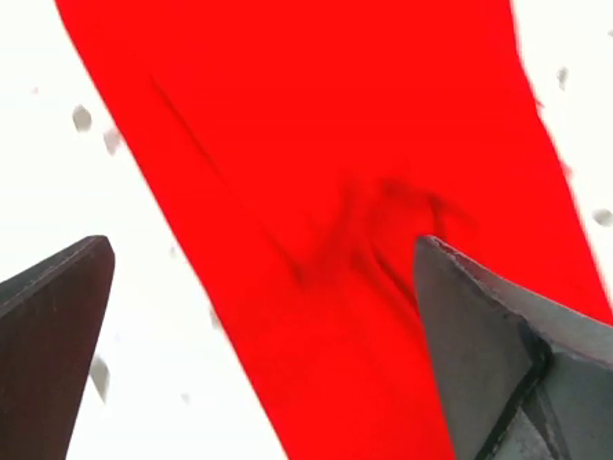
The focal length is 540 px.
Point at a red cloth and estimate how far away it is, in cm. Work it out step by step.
Pixel: (298, 53)
Edge pixels: (177, 234), (540, 122)
Size in the image = √((540 - 177)² + (234 - 122)²) = 380 px
Physical size ≈ 25.5 cm
Depth = focal length × physical size / size in the image = 540 × 25.5 / 380 = 36.2 cm
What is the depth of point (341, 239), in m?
0.336
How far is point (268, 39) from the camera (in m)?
0.348
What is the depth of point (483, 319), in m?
0.097
